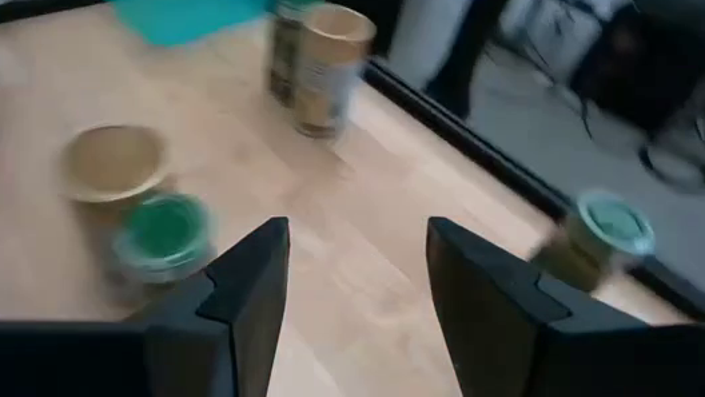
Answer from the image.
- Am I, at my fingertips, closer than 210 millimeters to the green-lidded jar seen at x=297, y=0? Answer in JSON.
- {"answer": false}
